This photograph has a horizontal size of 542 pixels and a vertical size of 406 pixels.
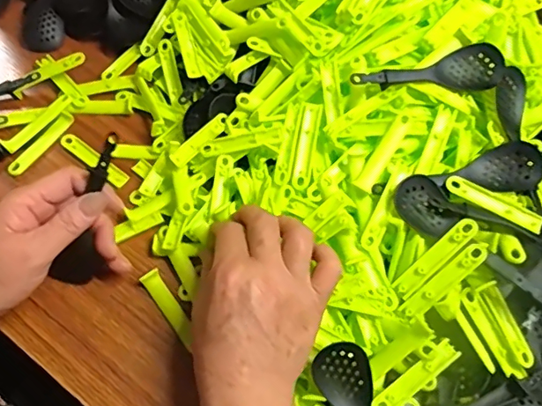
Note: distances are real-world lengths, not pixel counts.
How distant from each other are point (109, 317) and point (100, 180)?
11.2 cm

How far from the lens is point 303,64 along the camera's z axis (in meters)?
0.45

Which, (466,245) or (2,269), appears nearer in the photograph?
(2,269)

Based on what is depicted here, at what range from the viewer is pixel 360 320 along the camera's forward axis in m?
0.38

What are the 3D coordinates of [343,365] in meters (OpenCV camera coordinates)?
(0.052, 0.117, 0.365)

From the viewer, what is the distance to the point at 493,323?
38.5cm

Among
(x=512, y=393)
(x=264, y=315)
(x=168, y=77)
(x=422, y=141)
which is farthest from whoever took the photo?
(x=168, y=77)

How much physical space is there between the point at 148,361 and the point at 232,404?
102 mm

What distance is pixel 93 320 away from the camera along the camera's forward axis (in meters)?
0.40

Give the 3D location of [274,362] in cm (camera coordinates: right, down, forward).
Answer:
(0.2, 10.4, 32.8)

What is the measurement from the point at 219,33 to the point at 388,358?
1.063 feet

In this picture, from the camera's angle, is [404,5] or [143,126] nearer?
[404,5]

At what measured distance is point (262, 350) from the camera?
0.33 metres

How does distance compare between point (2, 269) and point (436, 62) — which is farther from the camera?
point (436, 62)

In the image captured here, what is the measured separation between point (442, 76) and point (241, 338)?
27.2 centimetres

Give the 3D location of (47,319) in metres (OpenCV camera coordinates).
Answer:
(-0.178, 0.093, 0.392)

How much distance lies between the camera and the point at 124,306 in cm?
40.3

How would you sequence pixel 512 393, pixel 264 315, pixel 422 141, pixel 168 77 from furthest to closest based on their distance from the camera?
pixel 168 77 > pixel 422 141 > pixel 512 393 > pixel 264 315

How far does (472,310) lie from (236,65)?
0.29 meters

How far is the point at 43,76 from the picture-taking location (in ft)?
1.56

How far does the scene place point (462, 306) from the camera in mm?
386

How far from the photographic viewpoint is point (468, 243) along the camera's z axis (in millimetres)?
378

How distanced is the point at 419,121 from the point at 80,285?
1.006ft
